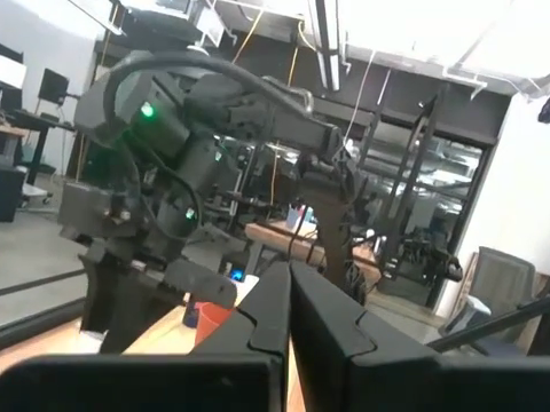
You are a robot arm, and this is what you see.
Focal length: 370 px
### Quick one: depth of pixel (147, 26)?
4.653 m.

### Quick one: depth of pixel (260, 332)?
0.064 m.

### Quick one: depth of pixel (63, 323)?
0.505 m.

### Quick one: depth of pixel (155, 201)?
0.294 m.

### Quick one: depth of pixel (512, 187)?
3.736 m.

